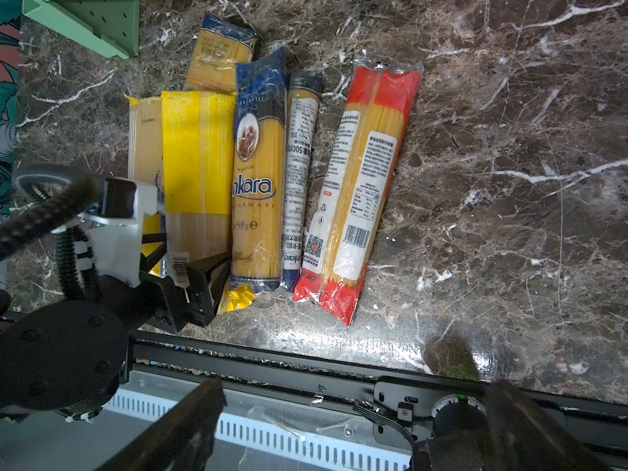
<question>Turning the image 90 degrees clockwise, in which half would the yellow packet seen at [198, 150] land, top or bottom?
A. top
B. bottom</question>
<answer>A</answer>
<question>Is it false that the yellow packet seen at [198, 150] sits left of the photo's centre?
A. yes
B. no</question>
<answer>B</answer>
